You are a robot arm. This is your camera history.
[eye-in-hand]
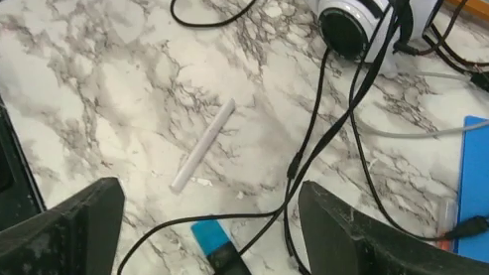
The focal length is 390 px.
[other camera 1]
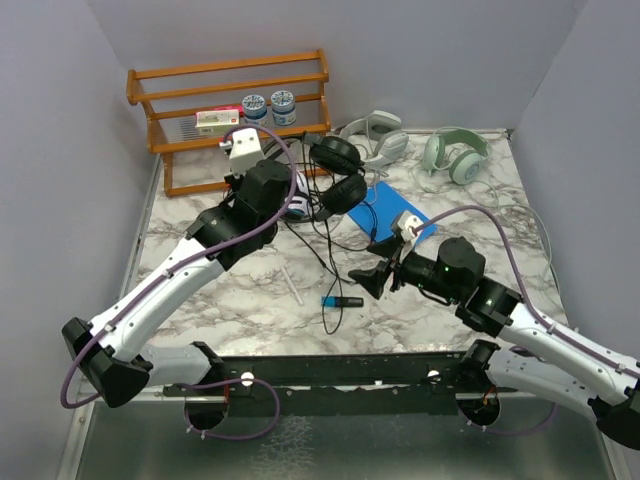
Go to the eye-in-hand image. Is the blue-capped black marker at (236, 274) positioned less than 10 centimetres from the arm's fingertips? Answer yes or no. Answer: no
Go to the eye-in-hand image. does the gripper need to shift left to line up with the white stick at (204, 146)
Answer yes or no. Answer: yes
